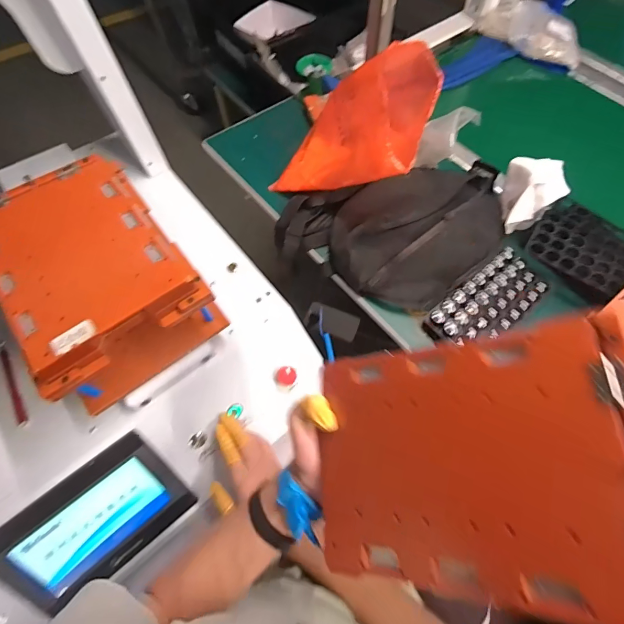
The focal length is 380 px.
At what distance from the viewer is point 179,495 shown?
0.594 metres

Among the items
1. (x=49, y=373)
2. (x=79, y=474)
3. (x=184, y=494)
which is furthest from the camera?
(x=184, y=494)

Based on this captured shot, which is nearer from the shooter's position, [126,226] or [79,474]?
[126,226]

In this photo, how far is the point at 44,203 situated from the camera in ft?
1.609

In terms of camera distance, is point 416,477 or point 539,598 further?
point 416,477

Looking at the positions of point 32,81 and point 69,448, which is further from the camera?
point 32,81

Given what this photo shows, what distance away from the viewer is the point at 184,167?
56.50 inches

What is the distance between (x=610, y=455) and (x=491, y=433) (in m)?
0.069

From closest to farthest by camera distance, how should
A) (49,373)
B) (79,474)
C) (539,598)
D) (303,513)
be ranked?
(539,598) → (303,513) → (49,373) → (79,474)

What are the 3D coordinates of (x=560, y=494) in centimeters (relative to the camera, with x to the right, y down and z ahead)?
(15.1, 10.8, 23.0)

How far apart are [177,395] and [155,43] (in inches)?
71.34

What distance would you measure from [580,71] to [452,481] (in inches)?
39.89

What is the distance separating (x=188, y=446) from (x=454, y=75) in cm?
106.8

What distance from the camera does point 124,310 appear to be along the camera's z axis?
0.427 meters

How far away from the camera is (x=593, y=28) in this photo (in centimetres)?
106.1

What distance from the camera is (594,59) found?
0.809m

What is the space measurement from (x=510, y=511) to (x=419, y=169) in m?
0.536

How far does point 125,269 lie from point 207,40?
1.428 m

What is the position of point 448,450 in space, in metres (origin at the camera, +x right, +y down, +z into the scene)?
(0.101, 0.098, 0.282)

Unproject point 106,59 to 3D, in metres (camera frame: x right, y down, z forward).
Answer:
(-0.288, -0.362, 0.541)

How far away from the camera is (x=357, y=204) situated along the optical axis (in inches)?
24.10

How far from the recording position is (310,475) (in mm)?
371

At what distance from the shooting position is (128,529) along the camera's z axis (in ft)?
1.868
